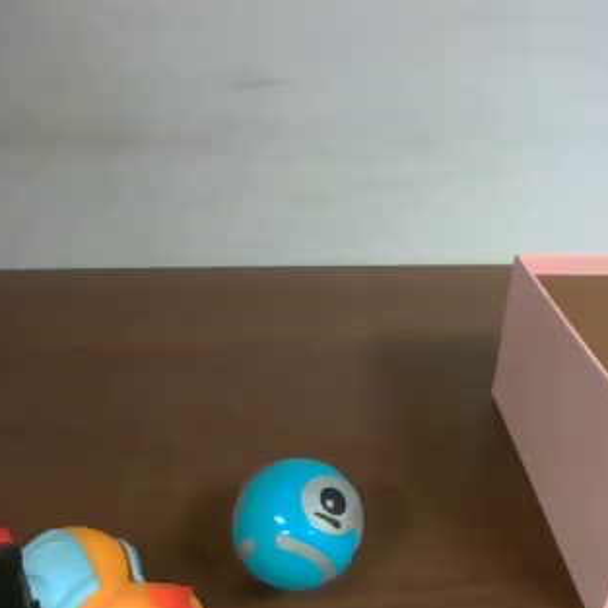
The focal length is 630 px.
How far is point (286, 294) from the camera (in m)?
0.568
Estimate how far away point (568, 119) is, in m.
0.564
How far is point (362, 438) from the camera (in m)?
0.391
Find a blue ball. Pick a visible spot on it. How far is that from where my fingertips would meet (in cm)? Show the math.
Where the fingertips would meet: pixel (331, 574), depth ≈ 9.5 cm
Blue ball: pixel (300, 504), depth ≈ 26.2 cm
Ahead = object depth − fingertip depth = 26.2 − 9.5 = 16.7 cm
Right of the fingertips ≈ -1.5 cm
Down from the fingertips ≈ 3.0 cm
Total distance = √(ahead² + right² + down²) = √(16.7² + (-1.5)² + 3.0²) = 17.0 cm
